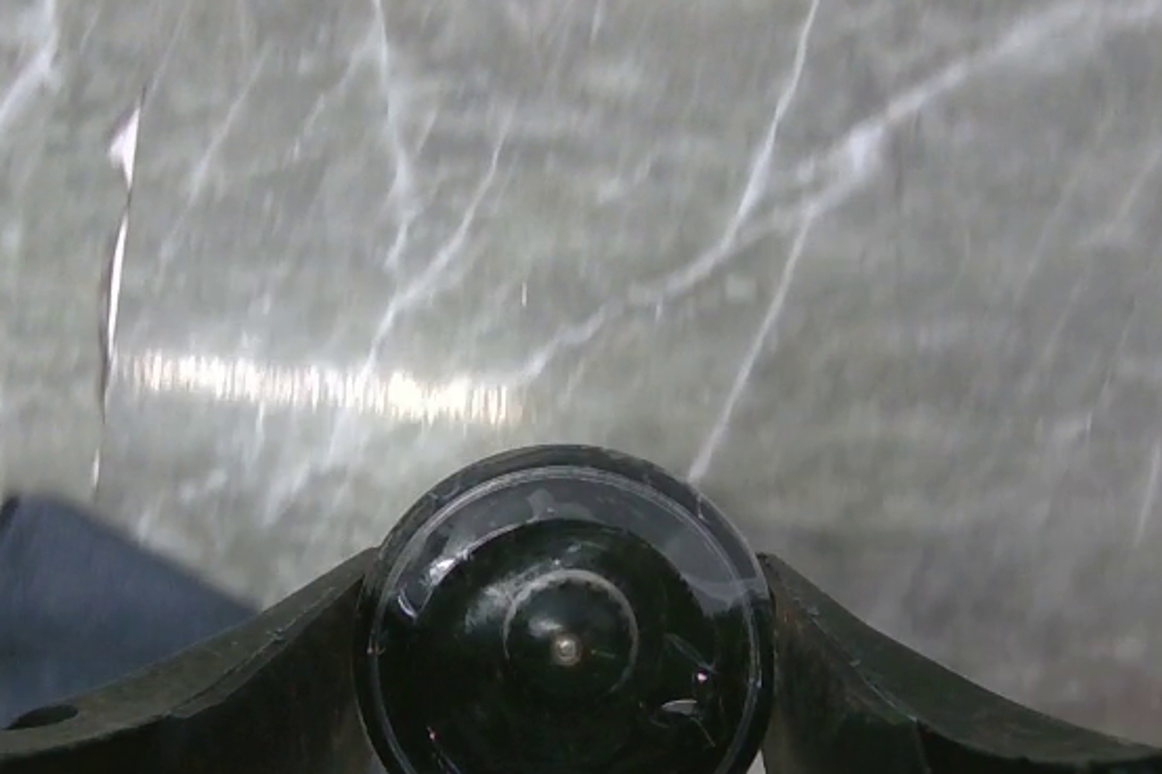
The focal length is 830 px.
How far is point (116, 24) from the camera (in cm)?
26.6
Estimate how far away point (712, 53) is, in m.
0.251
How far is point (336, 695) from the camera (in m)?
0.115
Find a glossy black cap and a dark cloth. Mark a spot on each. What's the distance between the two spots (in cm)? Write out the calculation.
Glossy black cap: at (565, 611), depth ≈ 11.5 cm
Dark cloth: at (61, 605), depth ≈ 24.7 cm
Difference in the image plane ≈ 15.8 cm
Depth difference = 24.7 - 11.5 = 13.2 cm
Straight-line distance = sqrt(difference in the image plane^2 + depth difference^2) = sqrt(15.8^2 + 13.2^2) = 20.6 cm
